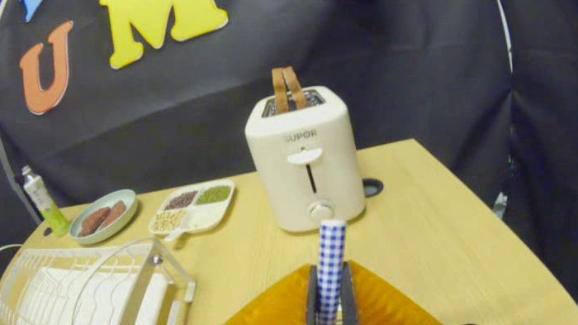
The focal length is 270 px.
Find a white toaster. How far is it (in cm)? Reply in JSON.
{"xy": [303, 146], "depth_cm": 27.0}
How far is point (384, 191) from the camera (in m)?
0.395
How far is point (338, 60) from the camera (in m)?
0.556
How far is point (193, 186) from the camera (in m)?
0.517
